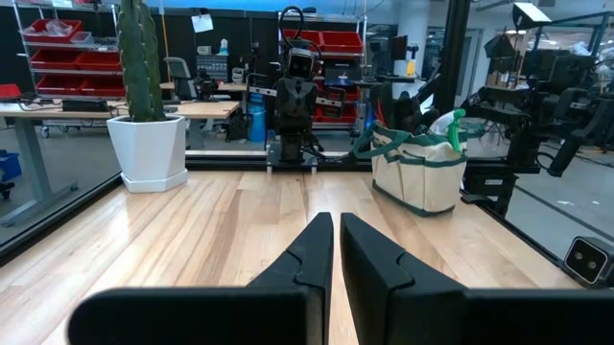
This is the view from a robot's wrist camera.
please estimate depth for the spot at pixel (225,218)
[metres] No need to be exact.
Around 0.53 m

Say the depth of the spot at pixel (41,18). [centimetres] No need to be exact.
Around 425 cm

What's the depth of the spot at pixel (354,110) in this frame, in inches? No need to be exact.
Around 183 in

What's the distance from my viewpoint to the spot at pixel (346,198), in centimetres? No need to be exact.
Around 61 cm

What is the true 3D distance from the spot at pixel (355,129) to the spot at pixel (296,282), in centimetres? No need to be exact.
Around 469 cm

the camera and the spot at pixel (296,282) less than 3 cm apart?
No

